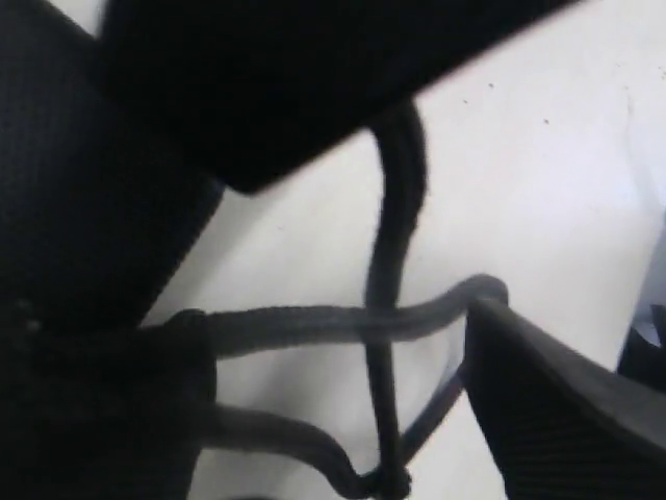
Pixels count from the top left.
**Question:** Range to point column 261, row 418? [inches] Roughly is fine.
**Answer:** ~7 inches.

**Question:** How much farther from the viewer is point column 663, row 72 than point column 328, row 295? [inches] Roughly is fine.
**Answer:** ~6 inches.

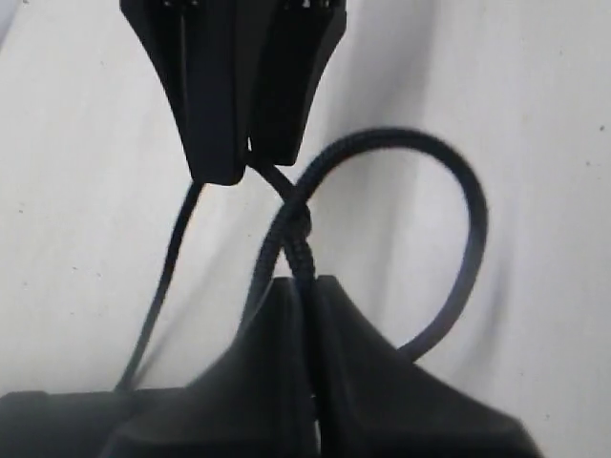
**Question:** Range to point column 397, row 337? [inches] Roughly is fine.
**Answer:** ~9 inches.

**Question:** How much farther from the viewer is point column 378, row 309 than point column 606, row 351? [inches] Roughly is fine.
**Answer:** ~2 inches.

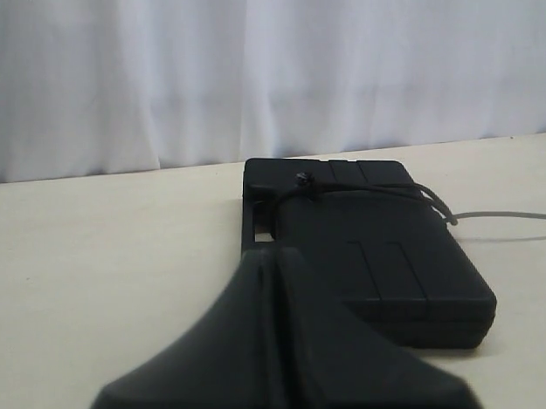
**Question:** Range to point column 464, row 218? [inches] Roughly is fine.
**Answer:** ~23 inches.

